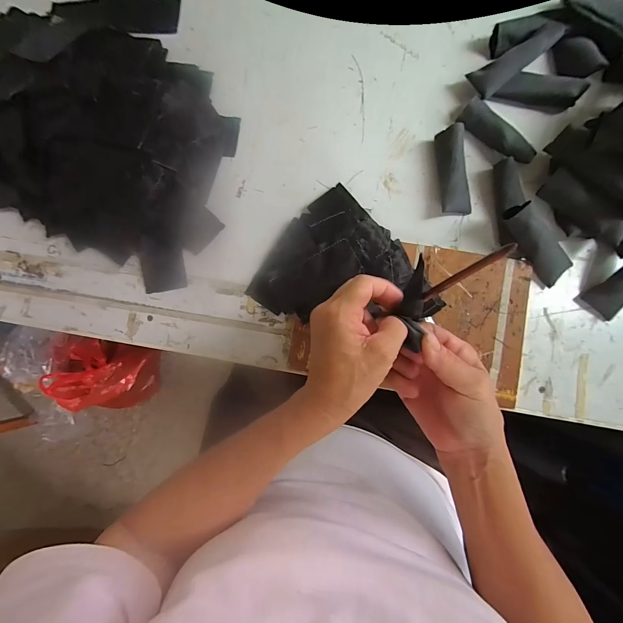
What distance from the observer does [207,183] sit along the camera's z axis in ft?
1.275

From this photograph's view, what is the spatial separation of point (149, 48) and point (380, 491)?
621 mm

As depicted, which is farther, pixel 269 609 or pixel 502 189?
pixel 502 189

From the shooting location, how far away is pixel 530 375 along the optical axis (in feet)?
1.183

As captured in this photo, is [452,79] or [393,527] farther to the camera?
[452,79]

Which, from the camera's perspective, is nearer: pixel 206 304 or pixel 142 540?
pixel 142 540

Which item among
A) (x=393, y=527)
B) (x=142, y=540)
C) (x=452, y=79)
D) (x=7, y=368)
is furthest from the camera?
(x=7, y=368)

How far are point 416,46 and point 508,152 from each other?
0.198 m

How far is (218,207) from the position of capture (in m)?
0.391

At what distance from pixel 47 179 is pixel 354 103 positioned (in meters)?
0.409

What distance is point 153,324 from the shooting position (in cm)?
38.7

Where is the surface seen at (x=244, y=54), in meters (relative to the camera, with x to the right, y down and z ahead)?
(-0.094, -0.361, 0.419)

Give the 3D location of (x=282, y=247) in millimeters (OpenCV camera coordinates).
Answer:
(-36, -79, 369)

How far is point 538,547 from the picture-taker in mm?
237

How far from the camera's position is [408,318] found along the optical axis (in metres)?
0.241

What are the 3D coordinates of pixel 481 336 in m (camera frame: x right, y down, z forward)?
(0.203, 0.030, 0.356)

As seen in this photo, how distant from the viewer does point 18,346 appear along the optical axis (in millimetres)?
932

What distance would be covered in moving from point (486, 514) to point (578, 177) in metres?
0.374

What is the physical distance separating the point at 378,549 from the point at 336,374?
0.449ft

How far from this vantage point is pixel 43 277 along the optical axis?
0.401 meters

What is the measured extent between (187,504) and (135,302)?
26.6cm

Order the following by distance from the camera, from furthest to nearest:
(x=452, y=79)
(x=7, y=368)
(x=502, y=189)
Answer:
(x=7, y=368) → (x=452, y=79) → (x=502, y=189)

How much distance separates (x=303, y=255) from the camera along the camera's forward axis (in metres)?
0.363
